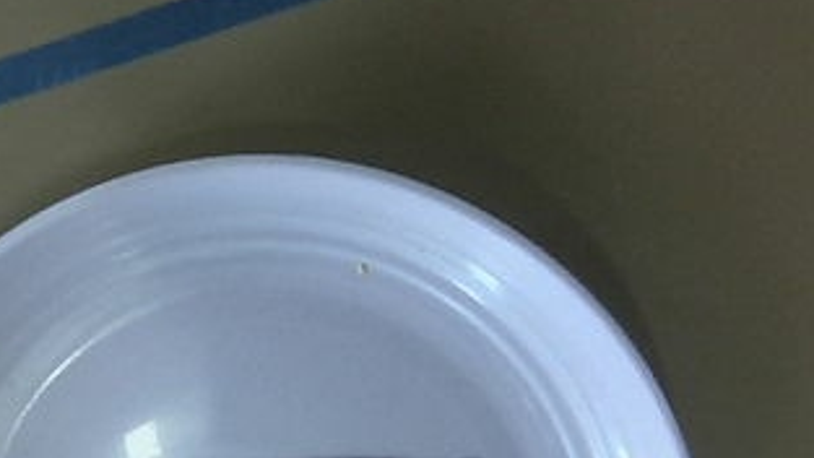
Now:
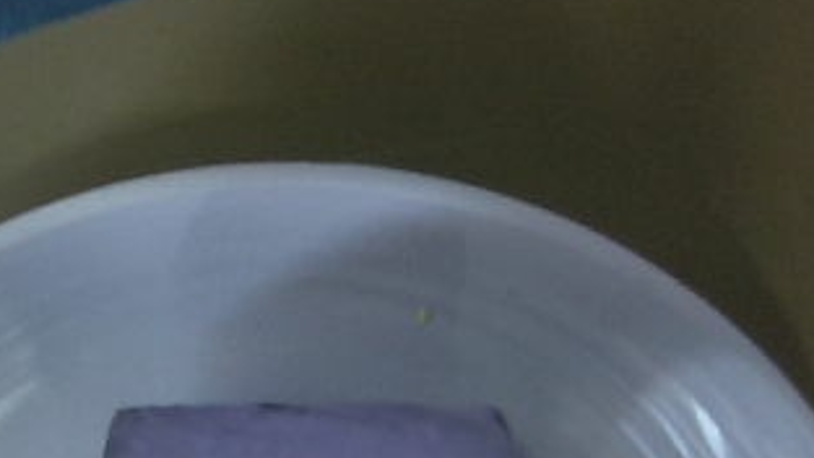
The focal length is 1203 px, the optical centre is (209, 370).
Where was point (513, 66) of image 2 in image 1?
[423, 95]
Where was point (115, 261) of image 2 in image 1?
[148, 228]
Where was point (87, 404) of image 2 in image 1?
[128, 334]
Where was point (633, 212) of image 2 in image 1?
[511, 196]
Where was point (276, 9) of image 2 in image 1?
[259, 57]
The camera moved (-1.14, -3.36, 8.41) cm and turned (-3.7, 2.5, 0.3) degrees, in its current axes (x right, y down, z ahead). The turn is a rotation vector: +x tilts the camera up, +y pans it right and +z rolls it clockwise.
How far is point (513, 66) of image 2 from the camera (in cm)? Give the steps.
In image 1: (423, 95)
Lens distortion: small
With the camera's turn undone = (423, 95) rotated by (3.7, -2.5, -0.3) degrees = (371, 13)
Parallax in x = 371 − 513 = -142 px
Pixels from centre = 371 − 209 = 162 px
Depth = (focal length × move right − pixels from centre × move ahead) ÷ parallax = (1203 × (-1.14) − 162 × 8.41) ÷ (-142) = (-1371.42 − 1362.42) ÷ (-142) = -2733.84 ÷ (-142) = 19.3 cm
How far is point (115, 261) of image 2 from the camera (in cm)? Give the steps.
In image 1: (148, 228)
Lens distortion: small
With the camera's turn undone = (148, 228) rotated by (3.7, -2.5, -0.3) degrees = (93, 148)
Parallax in y = 148 − 261 = -113 px
Pixels from centre = 148 − 370 = -222 px
Depth = (focal length × move down − pixels from centre × move ahead) ÷ parallax = (1203 × (-3.36) − (-222) × 8.41) ÷ (-113) = (-4042.08 − (-1867.02)) ÷ (-113) = -2175.06 ÷ (-113) = 19.2 cm
